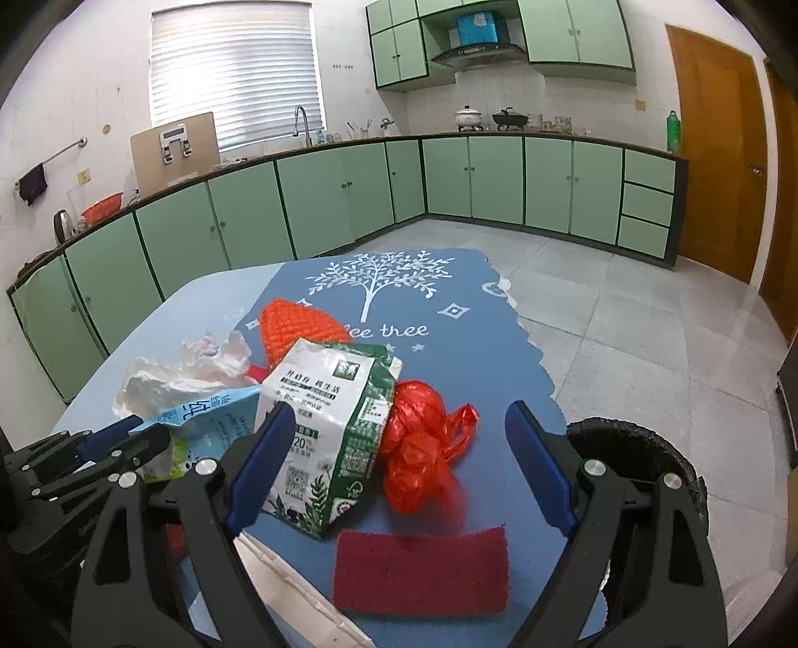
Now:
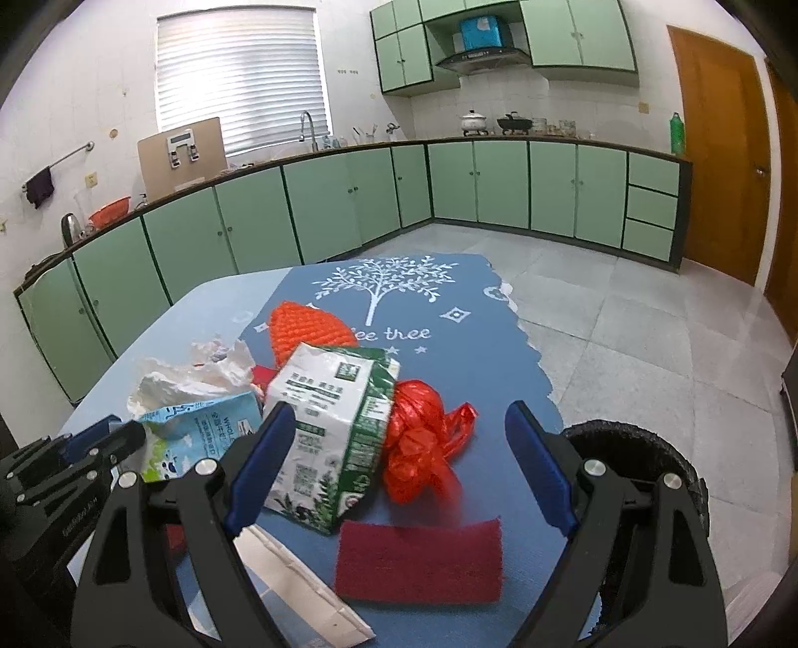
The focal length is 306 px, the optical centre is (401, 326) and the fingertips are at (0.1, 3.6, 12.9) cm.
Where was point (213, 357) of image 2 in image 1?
[203, 355]
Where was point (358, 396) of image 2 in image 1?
[355, 396]
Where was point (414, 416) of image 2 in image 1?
[415, 419]
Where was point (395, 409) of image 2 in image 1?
[394, 412]
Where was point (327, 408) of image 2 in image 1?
[322, 409]
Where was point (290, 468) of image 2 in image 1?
[283, 470]
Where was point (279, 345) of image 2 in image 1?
[271, 343]
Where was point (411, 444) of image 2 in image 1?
[413, 451]
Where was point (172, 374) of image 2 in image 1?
[163, 372]
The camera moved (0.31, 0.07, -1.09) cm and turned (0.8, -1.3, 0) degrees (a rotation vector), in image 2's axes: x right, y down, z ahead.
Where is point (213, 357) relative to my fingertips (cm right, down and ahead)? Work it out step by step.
In image 1: (203, 355)
Lens distortion: too large to triangulate
Estimated depth ≈ 26.6 cm
Right of the camera ≈ -19.1 cm
Down from the camera ≈ 3.1 cm
Offset = (right, down, depth) - fingertips = (-19.1, 3.1, 26.6) - (0.1, 3.6, 12.9) = (-19.2, -0.5, 13.7) cm
Between the fingers? no
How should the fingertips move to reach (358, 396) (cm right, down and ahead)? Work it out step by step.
In image 1: (355, 396)
Lens distortion: small
Corrected for the turn = (355, 396) rotated by (-0.8, 1.3, 0) degrees = (362, 400)
Parallax in x = 362 - 358 = 4 px, too small to triangulate
Estimated depth ≈ 17.2 cm
Right of the camera ≈ -2.5 cm
Down from the camera ≈ 4.1 cm
Offset = (right, down, depth) - fingertips = (-2.5, 4.1, 17.2) - (0.1, 3.6, 12.9) = (-2.6, 0.5, 4.3) cm
Between the fingers? no
